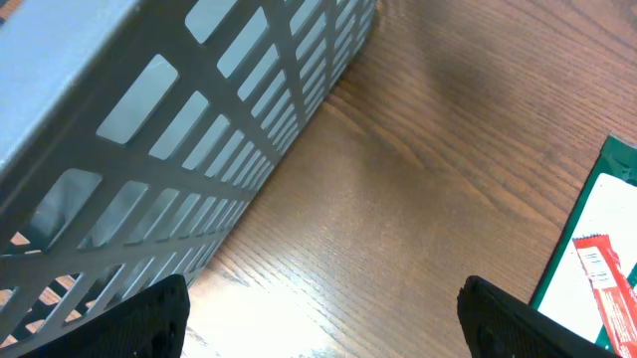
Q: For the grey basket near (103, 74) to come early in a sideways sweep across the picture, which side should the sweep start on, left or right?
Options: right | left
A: left
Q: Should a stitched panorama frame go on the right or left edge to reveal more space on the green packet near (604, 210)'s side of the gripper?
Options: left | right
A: right
